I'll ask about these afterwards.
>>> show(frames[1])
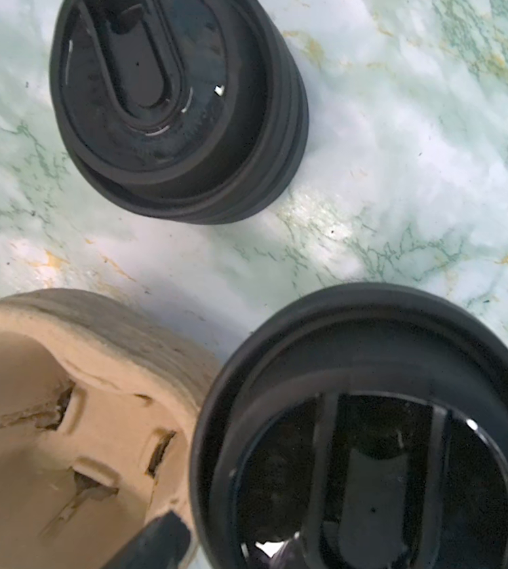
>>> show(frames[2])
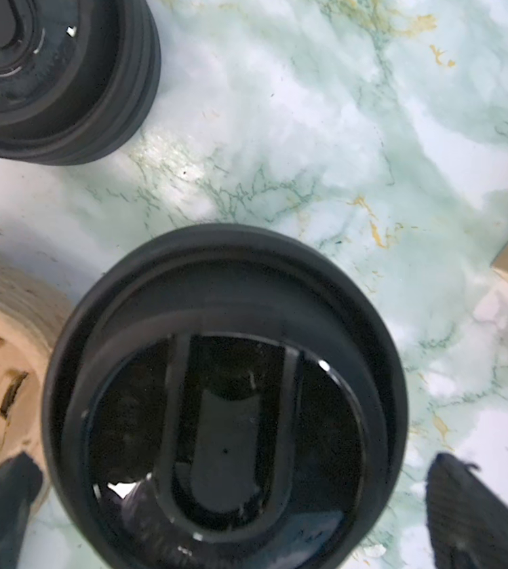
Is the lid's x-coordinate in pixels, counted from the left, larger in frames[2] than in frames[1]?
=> no
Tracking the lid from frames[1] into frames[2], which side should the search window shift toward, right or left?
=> left
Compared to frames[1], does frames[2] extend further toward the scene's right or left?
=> right
